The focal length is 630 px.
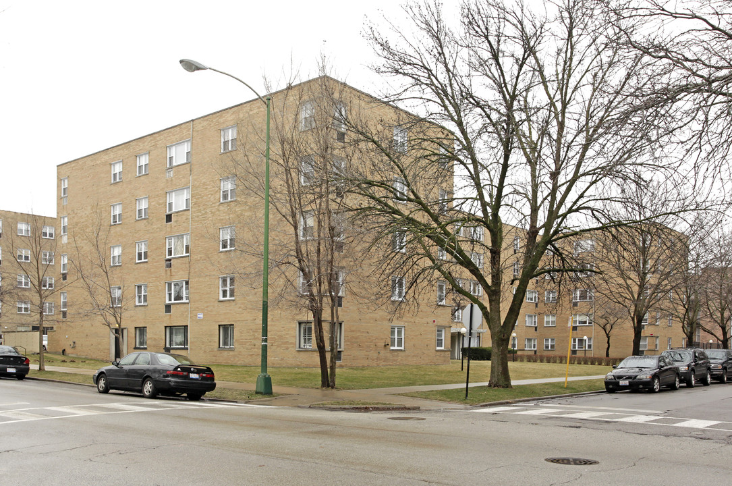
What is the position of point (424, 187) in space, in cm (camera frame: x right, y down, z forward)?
(216, -202, 2331)

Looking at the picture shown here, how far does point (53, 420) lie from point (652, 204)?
1786 cm

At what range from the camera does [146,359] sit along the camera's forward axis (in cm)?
1927

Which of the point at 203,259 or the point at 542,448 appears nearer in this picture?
the point at 542,448

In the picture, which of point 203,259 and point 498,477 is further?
point 203,259

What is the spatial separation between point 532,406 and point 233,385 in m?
10.8

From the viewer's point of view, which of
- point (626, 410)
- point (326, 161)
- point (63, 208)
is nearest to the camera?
point (626, 410)

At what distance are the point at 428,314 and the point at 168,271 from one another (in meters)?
16.9

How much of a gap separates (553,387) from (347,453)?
17197mm

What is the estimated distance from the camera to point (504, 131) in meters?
19.8

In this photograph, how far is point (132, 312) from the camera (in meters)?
42.9

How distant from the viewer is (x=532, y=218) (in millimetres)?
21438

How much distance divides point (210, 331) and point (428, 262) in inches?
539

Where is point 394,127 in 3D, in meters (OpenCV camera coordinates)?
(0.95, -3.85, 21.20)

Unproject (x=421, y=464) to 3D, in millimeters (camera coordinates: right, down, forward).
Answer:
(739, 2960, 8461)

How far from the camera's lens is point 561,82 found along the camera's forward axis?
20766 millimetres

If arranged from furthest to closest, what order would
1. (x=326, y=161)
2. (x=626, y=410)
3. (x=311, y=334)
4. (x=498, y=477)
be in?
(x=311, y=334) → (x=326, y=161) → (x=626, y=410) → (x=498, y=477)

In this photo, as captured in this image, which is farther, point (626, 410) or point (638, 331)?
point (638, 331)

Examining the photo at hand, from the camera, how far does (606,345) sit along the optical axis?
63.9 meters

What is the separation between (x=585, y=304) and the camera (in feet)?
199

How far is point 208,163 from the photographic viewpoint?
38812mm

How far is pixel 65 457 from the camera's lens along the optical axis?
8.83 m

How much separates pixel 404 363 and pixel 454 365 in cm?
458
